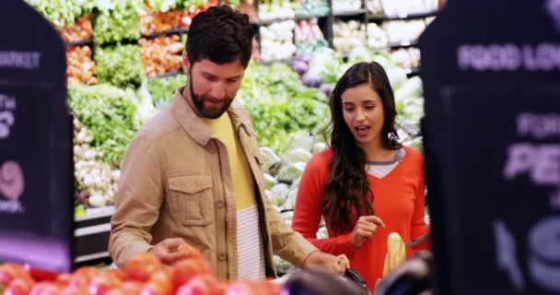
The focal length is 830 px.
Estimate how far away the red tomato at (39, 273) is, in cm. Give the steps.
Opposite edges: (25, 267), (57, 276)
True size: about 8.6 cm
Size in pixels = sqrt((57 - 25)^2 + (276 - 267)^2) = 33 px
Depth = focal length * true size / size in pixels = 830 * 8.6 / 33 = 216.3 cm
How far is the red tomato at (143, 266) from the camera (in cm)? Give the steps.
Opposite edges: (128, 276), (155, 256)
True size: about 8.4 cm
Size in pixels = sqrt((155 - 128)^2 + (276 - 256)^2) = 34 px
Depth = focal length * true size / size in pixels = 830 * 8.4 / 34 = 205.1 cm
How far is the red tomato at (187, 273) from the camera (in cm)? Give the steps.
Opposite edges: (173, 283), (209, 265)
True size: about 9.5 cm
Size in pixels = sqrt((209 - 173)^2 + (283 - 265)^2) = 40 px
Depth = focal length * true size / size in pixels = 830 * 9.5 / 40 = 197.1 cm
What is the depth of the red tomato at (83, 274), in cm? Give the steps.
Opposite edges: (71, 273), (96, 273)
True size: about 6.0 cm
Size in pixels = 96 - 71 = 25 px
Depth = focal length * true size / size in pixels = 830 * 6.0 / 25 = 199.2 cm
